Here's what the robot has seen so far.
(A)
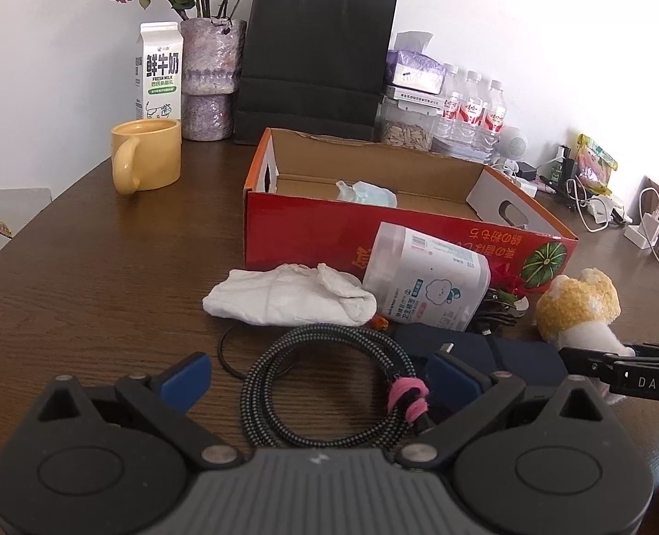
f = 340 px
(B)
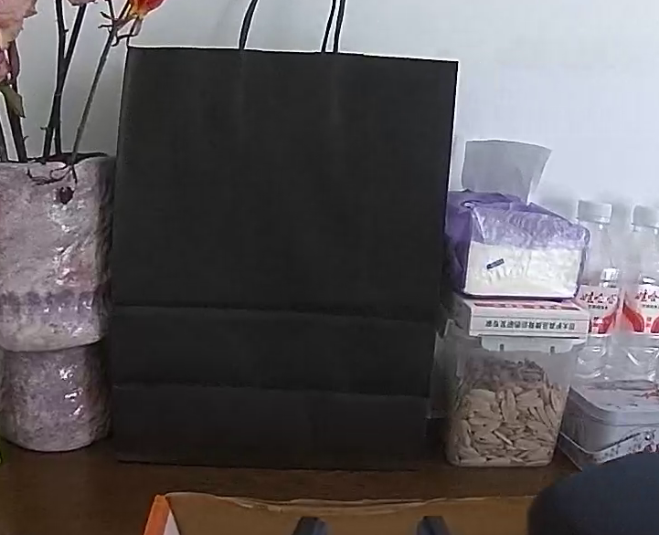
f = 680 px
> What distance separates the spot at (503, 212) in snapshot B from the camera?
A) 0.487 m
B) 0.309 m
A
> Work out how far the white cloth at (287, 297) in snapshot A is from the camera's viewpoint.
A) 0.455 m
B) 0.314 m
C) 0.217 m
C
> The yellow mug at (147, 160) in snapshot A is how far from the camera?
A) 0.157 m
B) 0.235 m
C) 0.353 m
C
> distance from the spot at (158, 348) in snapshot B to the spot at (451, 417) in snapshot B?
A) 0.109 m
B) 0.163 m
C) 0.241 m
C
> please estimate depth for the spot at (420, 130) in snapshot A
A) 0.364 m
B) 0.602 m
B
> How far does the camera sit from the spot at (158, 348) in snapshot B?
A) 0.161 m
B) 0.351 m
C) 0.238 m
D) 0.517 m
D
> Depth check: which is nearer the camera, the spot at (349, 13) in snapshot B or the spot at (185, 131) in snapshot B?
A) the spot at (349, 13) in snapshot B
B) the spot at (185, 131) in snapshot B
B
